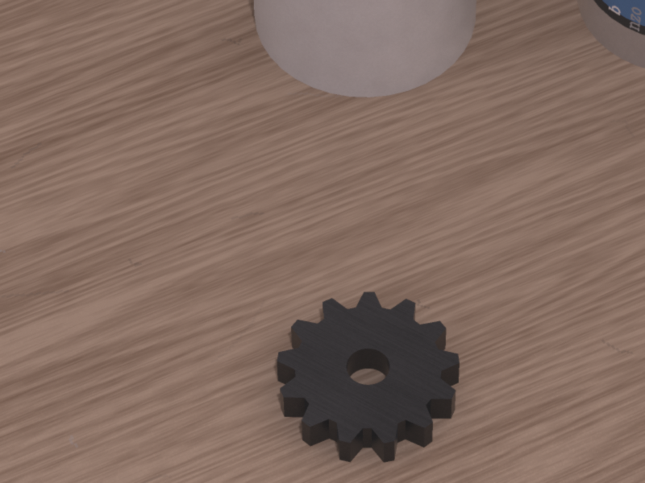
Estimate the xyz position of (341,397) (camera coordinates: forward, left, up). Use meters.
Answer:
(0.753, -0.005, -0.043)

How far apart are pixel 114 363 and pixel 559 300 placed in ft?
0.421

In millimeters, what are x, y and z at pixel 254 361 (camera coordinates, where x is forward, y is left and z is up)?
(772, 19, -34)

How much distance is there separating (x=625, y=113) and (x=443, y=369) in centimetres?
11.4

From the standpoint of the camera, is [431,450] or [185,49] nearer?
[431,450]

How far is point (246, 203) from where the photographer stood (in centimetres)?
80.5

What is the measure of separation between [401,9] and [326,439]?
132mm

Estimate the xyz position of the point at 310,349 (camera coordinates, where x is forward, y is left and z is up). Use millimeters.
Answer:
(762, 3, -30)

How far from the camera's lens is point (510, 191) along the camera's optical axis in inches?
31.76

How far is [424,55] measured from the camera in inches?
32.30

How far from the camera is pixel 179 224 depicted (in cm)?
80.1

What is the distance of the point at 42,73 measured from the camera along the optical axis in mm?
836

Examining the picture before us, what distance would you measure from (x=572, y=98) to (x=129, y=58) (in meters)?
0.136

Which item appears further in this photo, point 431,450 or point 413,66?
point 413,66

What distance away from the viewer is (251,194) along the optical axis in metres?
0.807

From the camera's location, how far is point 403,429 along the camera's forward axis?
29.58 inches

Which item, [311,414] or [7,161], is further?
[7,161]

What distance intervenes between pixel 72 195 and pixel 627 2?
175 mm

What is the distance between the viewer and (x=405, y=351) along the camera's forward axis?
2.497 feet

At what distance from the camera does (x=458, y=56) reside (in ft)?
2.744

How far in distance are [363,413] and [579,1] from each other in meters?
0.170
